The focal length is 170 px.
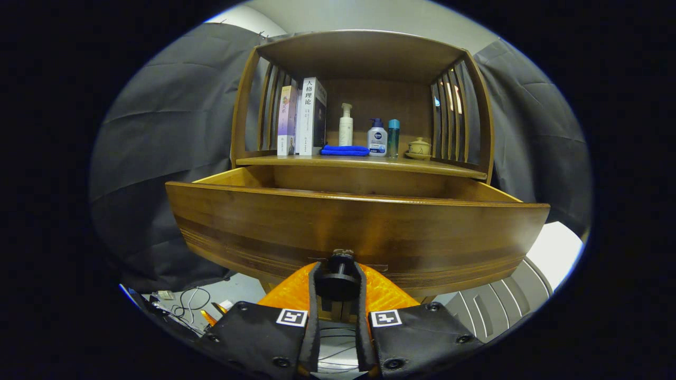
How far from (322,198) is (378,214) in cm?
4.8

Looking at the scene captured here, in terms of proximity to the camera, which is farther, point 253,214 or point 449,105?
point 449,105

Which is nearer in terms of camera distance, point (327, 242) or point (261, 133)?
point (327, 242)

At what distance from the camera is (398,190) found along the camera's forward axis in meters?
0.398

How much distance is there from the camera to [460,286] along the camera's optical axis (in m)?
0.149

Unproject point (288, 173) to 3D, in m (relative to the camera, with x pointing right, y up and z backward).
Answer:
(-0.141, 0.067, -0.423)

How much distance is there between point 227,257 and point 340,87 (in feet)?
2.304

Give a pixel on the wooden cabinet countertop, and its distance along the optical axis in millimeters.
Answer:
(364, 163), 294 millimeters

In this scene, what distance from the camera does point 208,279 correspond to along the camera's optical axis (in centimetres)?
72.8

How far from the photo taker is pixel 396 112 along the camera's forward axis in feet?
1.817

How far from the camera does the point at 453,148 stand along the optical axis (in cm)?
40.3

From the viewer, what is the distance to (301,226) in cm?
14.8

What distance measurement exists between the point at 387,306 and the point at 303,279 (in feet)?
0.206

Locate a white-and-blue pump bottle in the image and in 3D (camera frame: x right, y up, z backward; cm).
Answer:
(376,139), at (10.1, 20.1, -49.0)

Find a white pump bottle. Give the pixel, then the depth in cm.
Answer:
[346, 125], 49.3 cm

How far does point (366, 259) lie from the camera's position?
15.0 cm

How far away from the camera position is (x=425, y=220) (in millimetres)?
133

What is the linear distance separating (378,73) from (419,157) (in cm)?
39.2

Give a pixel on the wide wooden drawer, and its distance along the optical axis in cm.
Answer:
(359, 233), 14.3 cm

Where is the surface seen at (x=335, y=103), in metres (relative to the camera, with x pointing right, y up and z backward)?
(-0.029, 0.405, -0.567)

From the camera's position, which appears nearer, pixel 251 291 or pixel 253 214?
pixel 253 214

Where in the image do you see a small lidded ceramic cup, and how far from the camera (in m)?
[420, 147], 0.489 m

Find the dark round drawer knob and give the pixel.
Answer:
[338,274]
